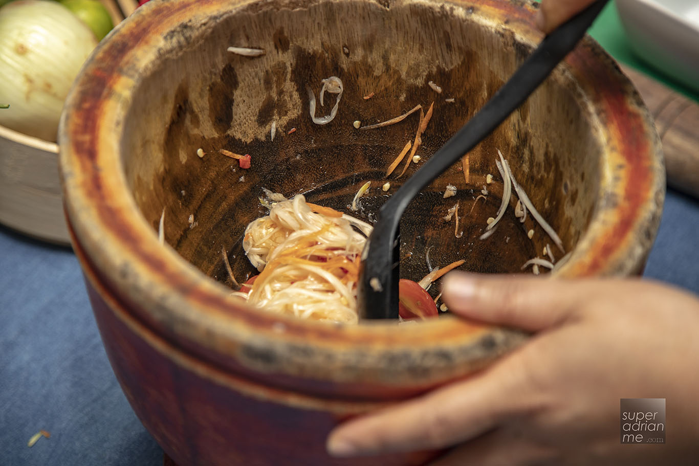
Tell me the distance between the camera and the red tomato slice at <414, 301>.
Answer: About 44.9 cm.
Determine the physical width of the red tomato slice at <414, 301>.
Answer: About 2.1 cm.
